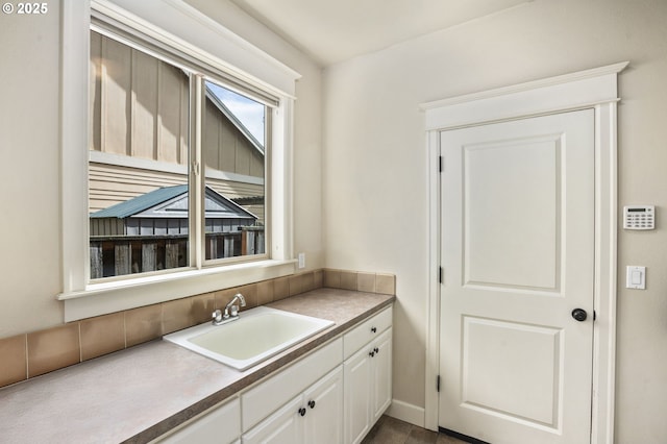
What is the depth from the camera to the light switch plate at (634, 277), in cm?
157.8
